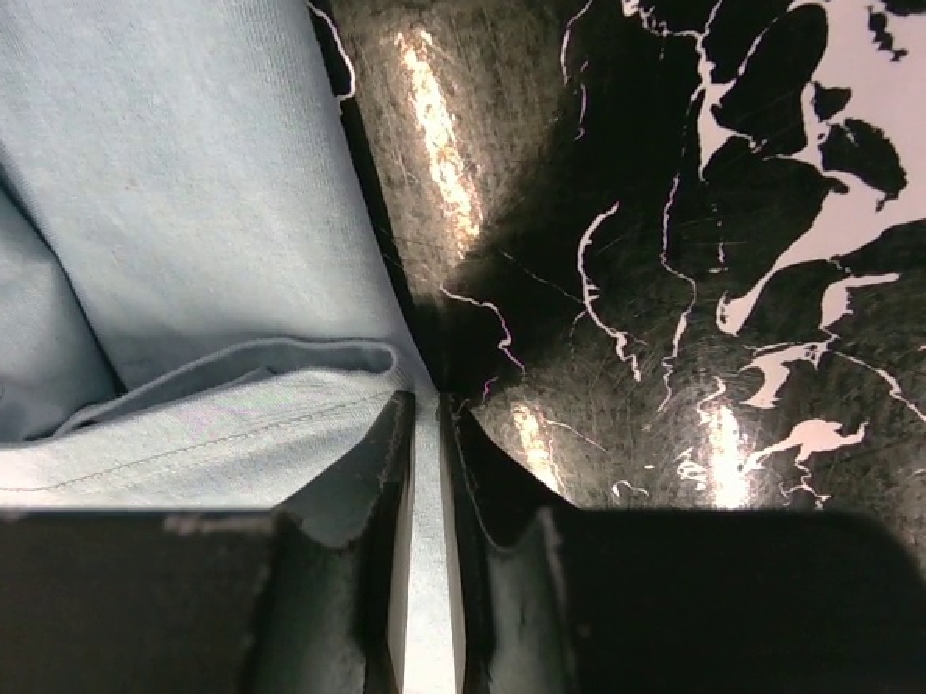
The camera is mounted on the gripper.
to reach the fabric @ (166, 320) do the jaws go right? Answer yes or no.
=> no
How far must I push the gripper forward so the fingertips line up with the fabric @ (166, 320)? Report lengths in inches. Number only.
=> 0.8
